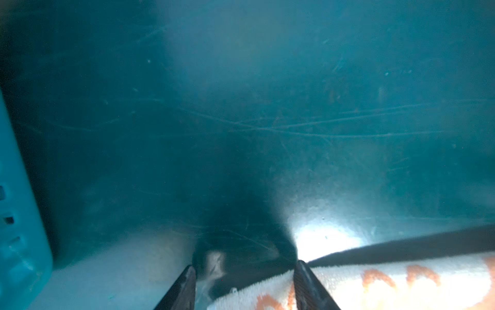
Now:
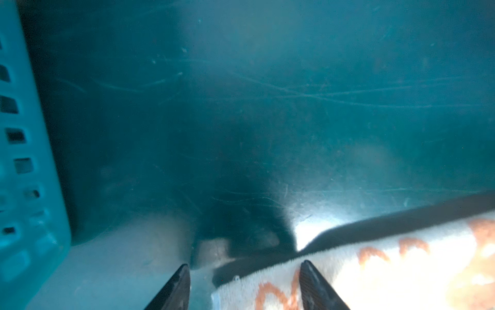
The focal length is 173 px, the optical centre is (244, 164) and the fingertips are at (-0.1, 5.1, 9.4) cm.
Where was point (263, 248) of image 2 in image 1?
[262, 261]
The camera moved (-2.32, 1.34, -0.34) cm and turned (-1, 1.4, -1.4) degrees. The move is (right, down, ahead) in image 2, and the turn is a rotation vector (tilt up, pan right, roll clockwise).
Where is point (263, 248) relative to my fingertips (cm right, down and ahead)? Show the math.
Same point in image 1: (262, 261)
Lens distortion: small
Without the rotation = (262, 261) rotated by (1, -1.4, 1.4) degrees = (255, 257)
Parallax in y = 257 − 248 = 9 px, too small to triangulate
Depth ≈ 9.9 cm
Right of the camera ≈ 1.1 cm
Down from the camera ≈ 4.4 cm
Offset = (right, down, depth) − fingertips = (1.1, 4.4, 9.9) − (-0.1, 5.1, 9.4) = (1.2, -0.7, 0.5) cm
Between the fingers? maybe
